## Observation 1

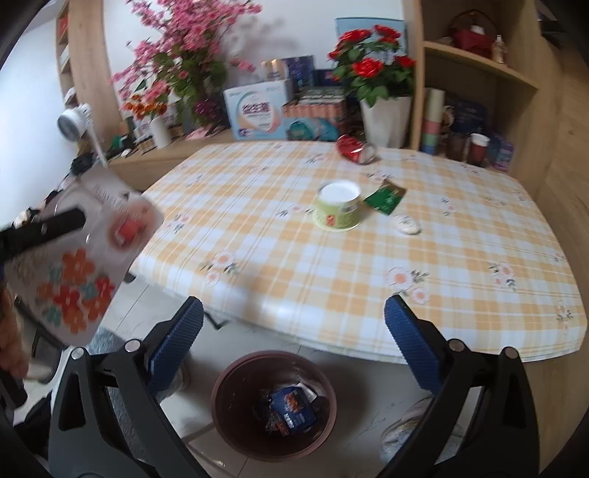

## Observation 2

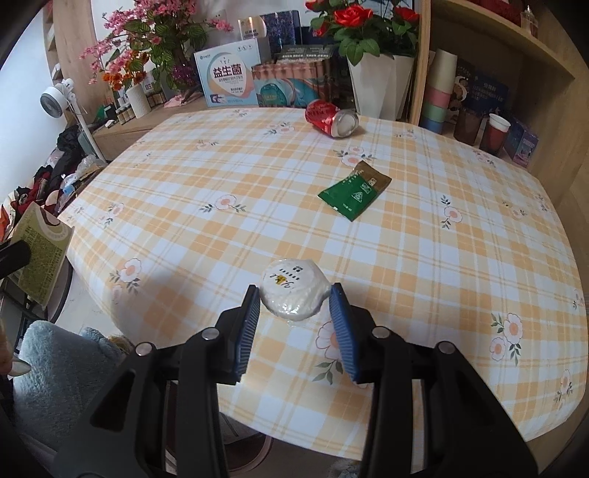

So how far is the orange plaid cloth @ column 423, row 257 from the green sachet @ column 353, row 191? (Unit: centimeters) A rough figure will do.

12

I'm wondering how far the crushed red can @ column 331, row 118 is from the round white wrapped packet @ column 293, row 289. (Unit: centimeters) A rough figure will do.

34

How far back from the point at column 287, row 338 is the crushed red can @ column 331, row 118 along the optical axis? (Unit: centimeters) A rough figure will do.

17

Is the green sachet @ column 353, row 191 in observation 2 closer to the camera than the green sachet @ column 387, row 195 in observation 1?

Yes.

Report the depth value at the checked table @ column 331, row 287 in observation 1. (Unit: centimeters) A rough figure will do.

29

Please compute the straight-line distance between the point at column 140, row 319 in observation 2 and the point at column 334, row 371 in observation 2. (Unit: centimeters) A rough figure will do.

21

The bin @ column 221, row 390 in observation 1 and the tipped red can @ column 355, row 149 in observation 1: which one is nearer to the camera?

bin

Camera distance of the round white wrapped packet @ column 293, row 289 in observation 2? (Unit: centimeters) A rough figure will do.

12

